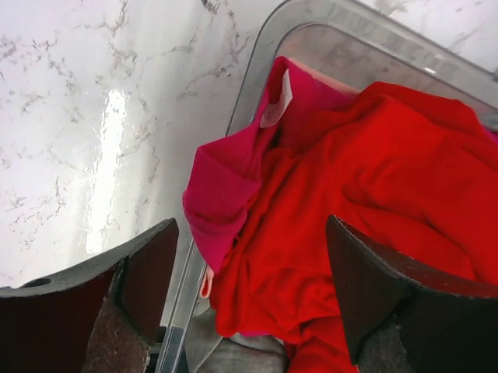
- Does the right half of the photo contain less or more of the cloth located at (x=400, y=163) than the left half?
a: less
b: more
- b
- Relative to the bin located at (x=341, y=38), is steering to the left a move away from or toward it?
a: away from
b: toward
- a
